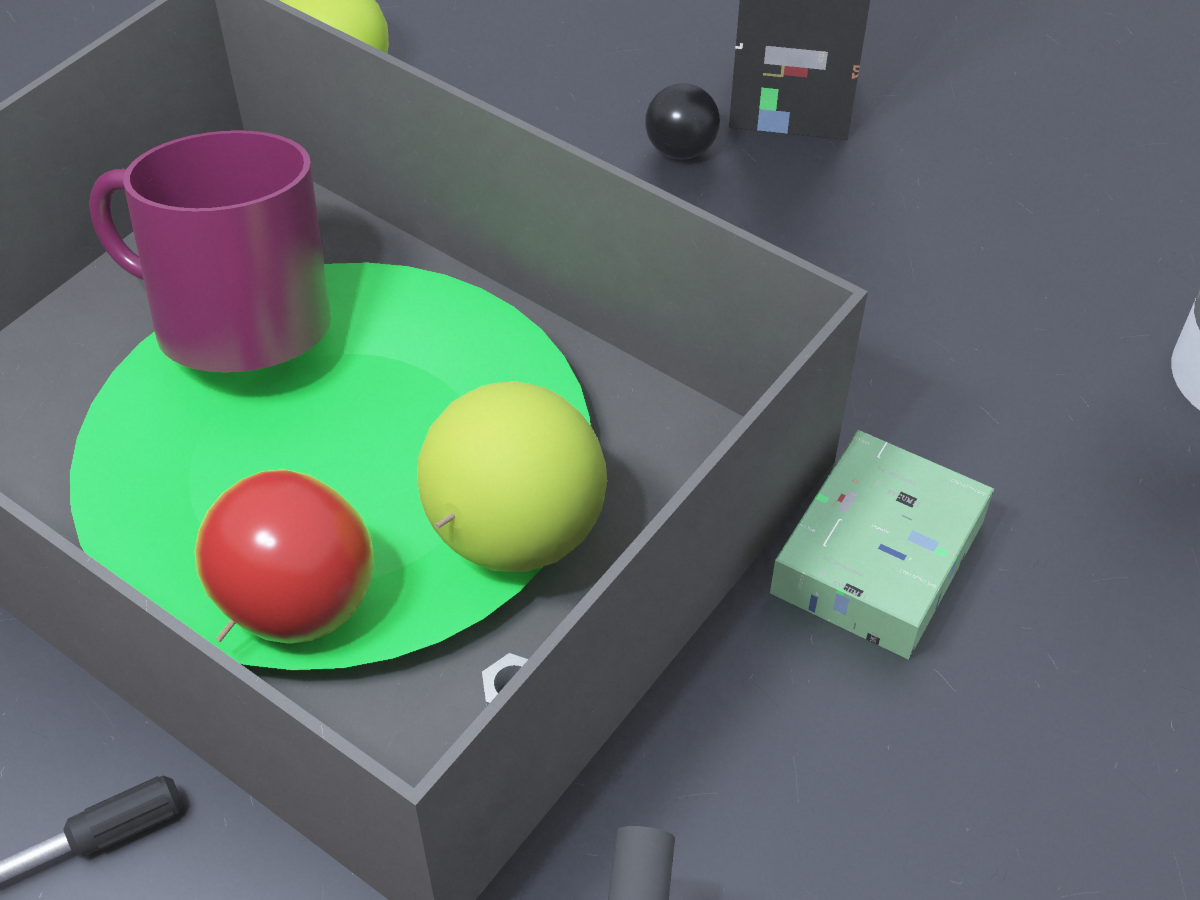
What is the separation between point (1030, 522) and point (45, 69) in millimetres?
643

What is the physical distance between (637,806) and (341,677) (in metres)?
0.143

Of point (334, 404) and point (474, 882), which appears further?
point (334, 404)

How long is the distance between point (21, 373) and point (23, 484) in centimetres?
7.3

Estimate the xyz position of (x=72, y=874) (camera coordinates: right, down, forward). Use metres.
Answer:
(-0.215, 0.173, 0.640)

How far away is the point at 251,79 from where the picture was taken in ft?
2.842

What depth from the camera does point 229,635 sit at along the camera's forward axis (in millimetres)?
690

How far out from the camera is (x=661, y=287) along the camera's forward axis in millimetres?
761

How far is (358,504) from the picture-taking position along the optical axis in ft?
2.457

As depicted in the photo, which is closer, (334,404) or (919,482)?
(919,482)

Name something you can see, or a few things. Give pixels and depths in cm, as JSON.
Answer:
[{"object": "screwdriver", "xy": [103, 825], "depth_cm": 63.5}, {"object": "ball", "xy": [682, 121], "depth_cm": 88.1}]

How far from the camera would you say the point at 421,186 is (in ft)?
2.729

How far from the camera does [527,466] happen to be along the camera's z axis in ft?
2.142

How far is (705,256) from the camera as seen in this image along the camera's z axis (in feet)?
2.380

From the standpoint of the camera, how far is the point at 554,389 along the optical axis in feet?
2.557

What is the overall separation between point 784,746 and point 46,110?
0.471 m

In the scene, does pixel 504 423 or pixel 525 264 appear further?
pixel 525 264

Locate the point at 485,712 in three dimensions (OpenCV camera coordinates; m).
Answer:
(-0.040, 0.092, 0.552)
